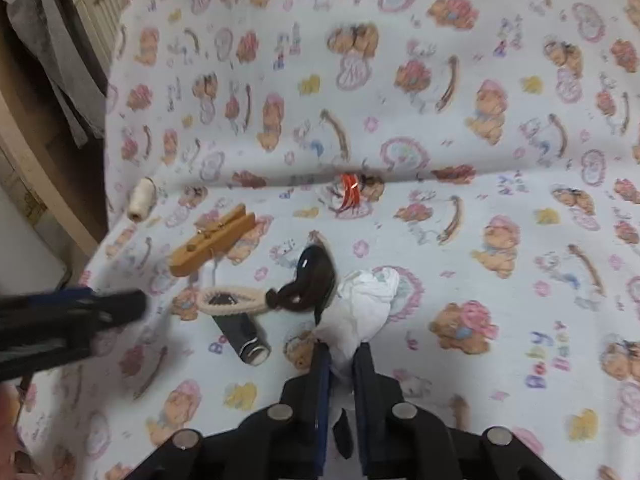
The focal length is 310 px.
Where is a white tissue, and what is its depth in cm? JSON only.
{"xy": [358, 313], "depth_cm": 13.4}
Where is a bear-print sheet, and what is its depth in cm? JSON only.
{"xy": [484, 73], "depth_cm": 16.4}
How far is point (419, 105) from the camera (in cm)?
18.1
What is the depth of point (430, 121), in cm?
18.5
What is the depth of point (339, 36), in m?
0.172
